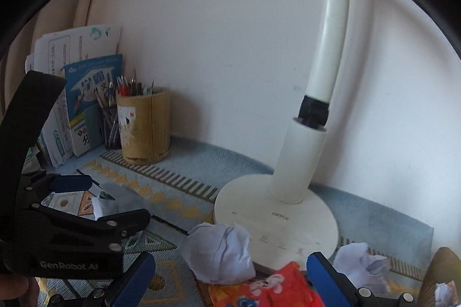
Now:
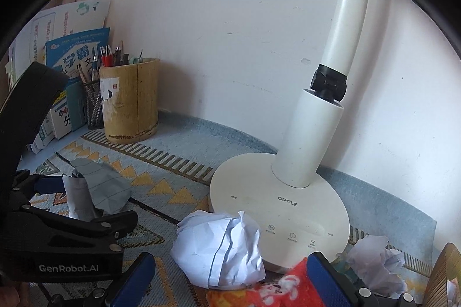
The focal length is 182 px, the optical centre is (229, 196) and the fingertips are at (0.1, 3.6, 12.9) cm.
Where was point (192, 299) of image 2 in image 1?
[198, 293]
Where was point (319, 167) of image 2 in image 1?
[310, 185]
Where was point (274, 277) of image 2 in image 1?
[266, 278]
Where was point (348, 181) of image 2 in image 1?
[340, 195]
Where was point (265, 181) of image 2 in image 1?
[262, 198]
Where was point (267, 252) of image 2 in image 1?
[261, 257]
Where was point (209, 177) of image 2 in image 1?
[214, 196]
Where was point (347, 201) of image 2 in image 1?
[339, 214]
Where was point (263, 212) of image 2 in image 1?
[258, 225]
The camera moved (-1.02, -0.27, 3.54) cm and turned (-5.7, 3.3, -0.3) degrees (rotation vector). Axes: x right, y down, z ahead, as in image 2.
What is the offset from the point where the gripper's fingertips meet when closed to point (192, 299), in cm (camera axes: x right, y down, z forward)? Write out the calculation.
In image 1: (198, 293)
Lens distortion: large, but it has little effect on this depth
Without the rotation = (198, 293) rotated by (5.7, -3.3, 0.3) degrees = (188, 272)
Parallax in y = 272 - 299 = -27 px
Pixels from centre = 272 - 196 = 76 px
Depth = (focal length * move down - pixels from centre * move ahead) / parallax = (182 * (-0.27) - 76 * 3.54) / (-27) = (-49.14 - 269.04) / (-27) = -318.18 / (-27) = 11.8 cm
Right of the camera ≈ -2.7 cm
Down from the camera ≈ 7.8 cm
Offset = (right, down, depth) - fingertips = (-2.7, 7.8, 11.8) - (0.1, 3.6, 12.9) = (-2.8, 4.2, -1.1) cm
Between the fingers? no
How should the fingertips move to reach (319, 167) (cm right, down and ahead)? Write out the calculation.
In image 1: (310, 185)
Lens distortion: too large to triangulate
Depth by eye ≈ 24.4 cm
Right of the camera ≈ 13.4 cm
Down from the camera ≈ -4.3 cm
Offset = (right, down, depth) - fingertips = (13.4, -4.3, 24.4) - (0.1, 3.6, 12.9) = (13.3, -7.9, 11.5) cm
Between the fingers? no
